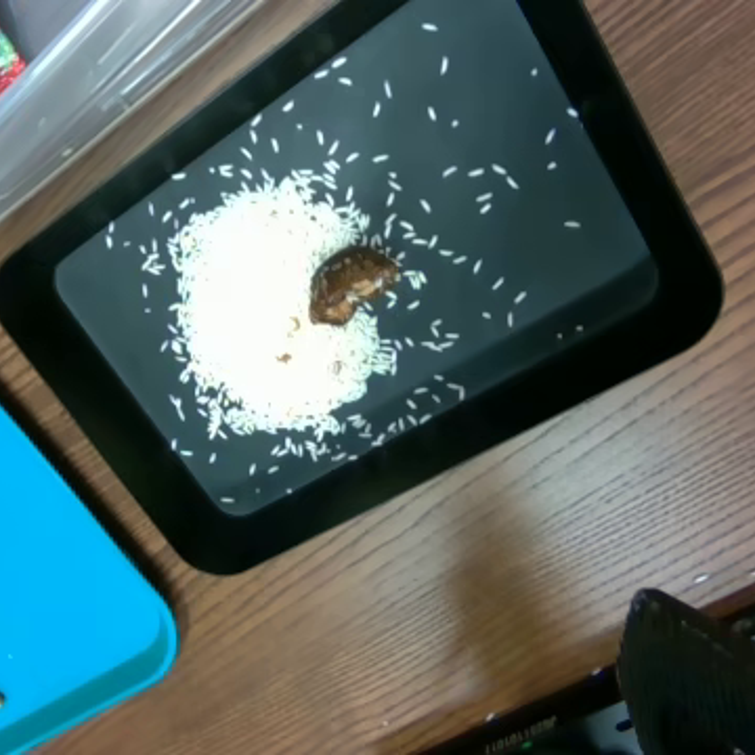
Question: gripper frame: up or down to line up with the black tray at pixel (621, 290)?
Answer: down

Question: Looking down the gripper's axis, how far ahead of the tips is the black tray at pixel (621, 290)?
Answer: 22.1 cm

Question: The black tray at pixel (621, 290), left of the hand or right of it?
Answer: right

